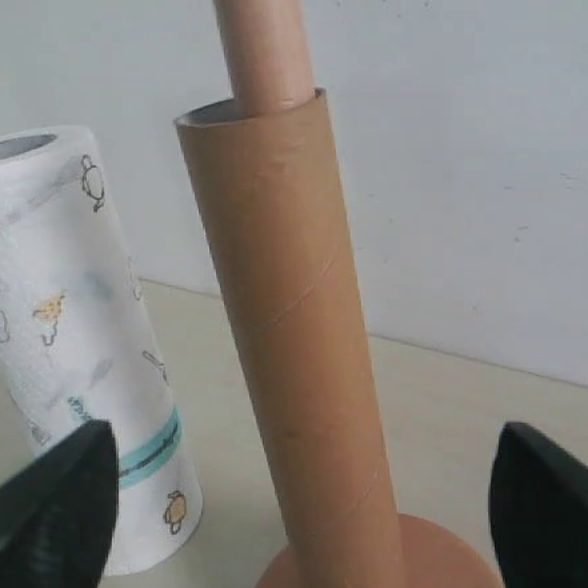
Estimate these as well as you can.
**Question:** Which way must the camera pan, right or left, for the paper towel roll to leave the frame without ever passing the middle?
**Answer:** Right.

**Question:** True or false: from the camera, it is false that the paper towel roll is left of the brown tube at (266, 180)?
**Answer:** False.

